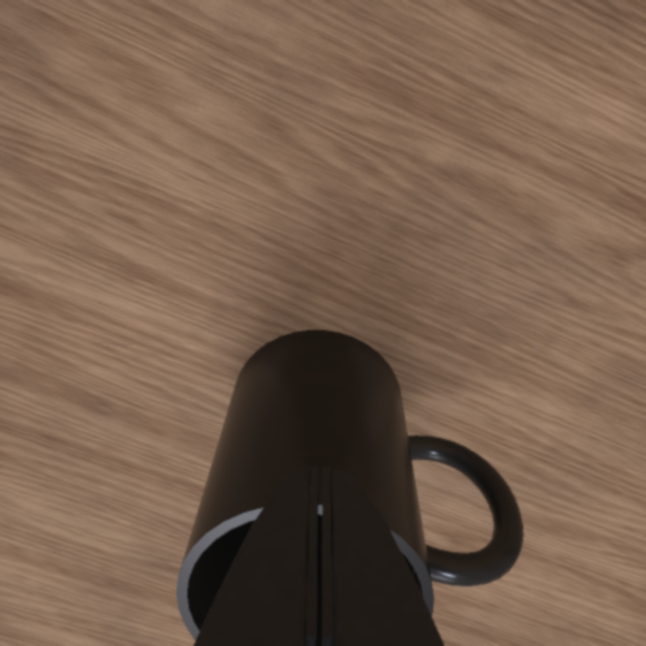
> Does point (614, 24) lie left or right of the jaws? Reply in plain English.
For point (614, 24), it's right.
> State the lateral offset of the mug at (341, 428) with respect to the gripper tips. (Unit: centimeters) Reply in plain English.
0.6 centimeters to the right to line up with the mug at (341, 428).
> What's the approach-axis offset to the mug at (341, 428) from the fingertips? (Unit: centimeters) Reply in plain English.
Something like 5.5 centimeters.
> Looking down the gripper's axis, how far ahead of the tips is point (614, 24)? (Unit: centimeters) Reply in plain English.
About 11.7 centimeters, forward only.
